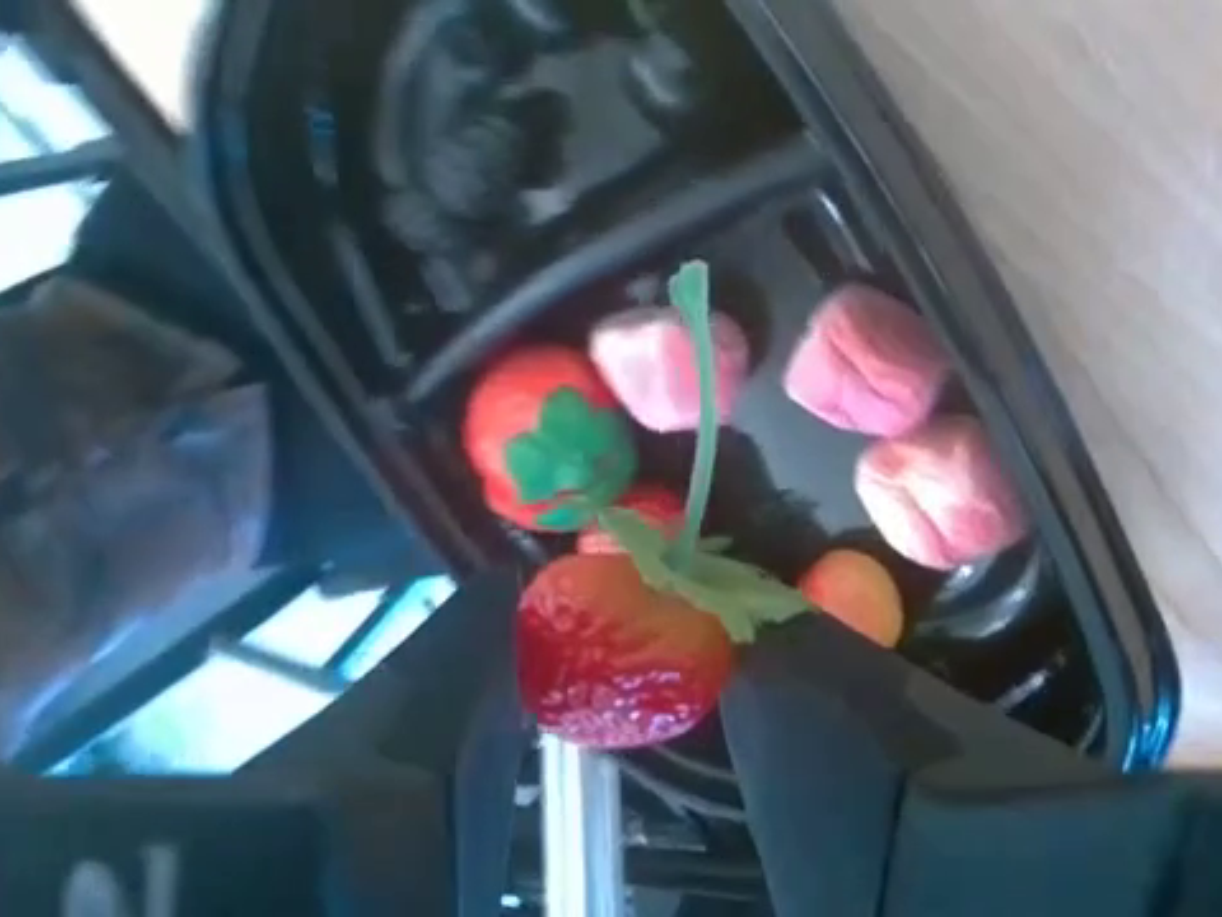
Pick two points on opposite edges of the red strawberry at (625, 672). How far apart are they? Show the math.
Physical span: about 2.1 cm
Edge pixels: (625, 556), (625, 747)
Span in pixels = 747 - 556 = 191 px
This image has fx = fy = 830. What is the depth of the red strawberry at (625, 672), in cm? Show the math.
Depth = focal length * physical span / span in pixels = 830 * 2.1 / 191 = 9.1 cm
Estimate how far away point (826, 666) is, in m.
0.07
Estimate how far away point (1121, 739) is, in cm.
12.7
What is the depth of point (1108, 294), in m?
0.14
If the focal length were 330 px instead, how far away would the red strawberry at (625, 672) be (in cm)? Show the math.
Depth = focal length * physical span / span in pixels = 330 * 2.1 / 191 = 3.6 cm
